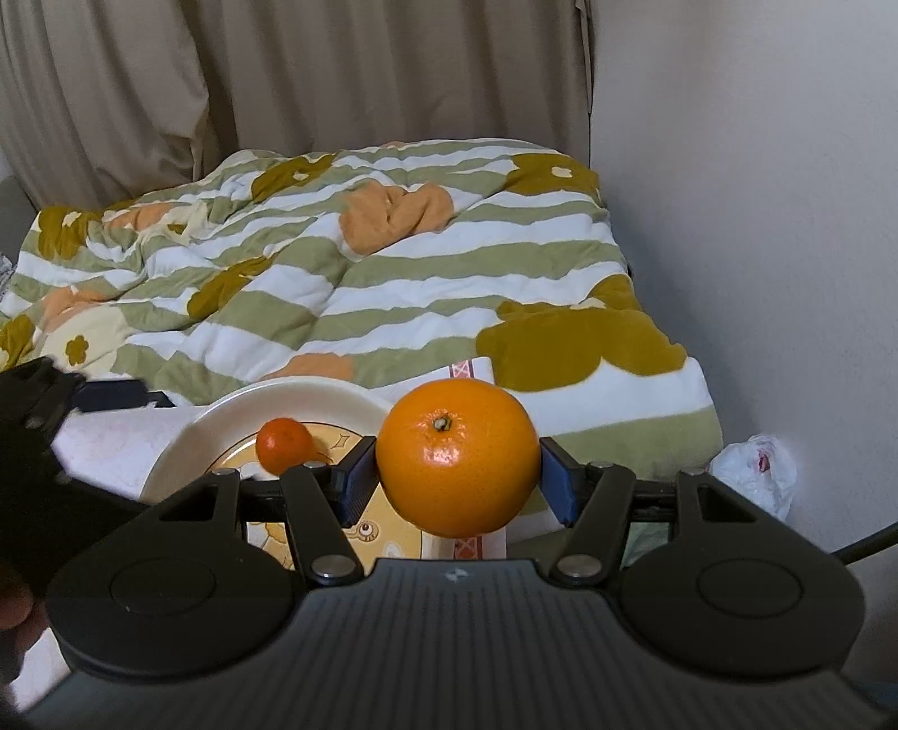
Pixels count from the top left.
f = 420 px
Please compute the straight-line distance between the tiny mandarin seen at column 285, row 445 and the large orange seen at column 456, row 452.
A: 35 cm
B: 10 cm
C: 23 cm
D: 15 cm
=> D
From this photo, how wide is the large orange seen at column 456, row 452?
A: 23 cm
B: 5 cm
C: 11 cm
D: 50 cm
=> B
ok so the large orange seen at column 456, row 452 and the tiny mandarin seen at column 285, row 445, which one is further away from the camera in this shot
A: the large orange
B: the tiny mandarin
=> B
